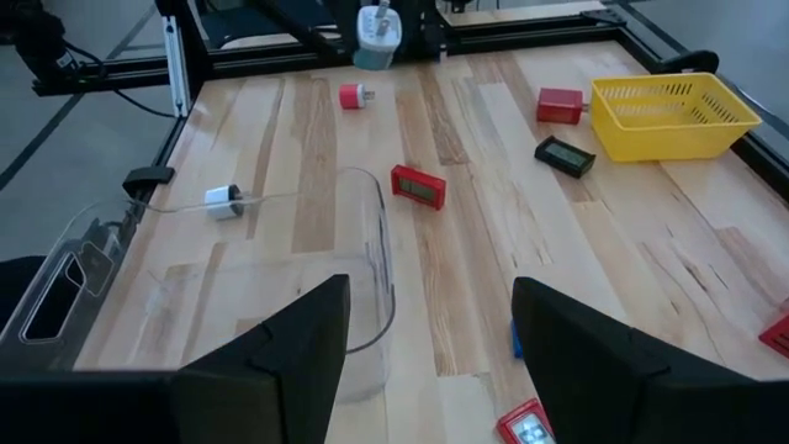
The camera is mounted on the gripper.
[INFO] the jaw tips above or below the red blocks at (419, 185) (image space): below
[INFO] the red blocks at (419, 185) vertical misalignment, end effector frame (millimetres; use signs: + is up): -61
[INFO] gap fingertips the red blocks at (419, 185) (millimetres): 343
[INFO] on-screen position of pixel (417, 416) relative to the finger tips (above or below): below
